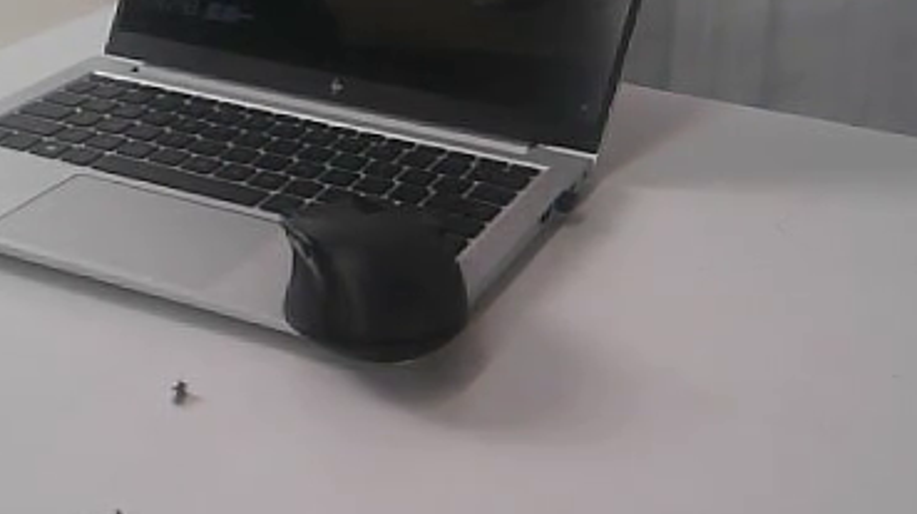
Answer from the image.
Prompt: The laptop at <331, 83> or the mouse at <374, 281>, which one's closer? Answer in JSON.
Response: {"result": "mouse"}

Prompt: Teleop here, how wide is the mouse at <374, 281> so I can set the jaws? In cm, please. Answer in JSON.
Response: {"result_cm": 6.5}

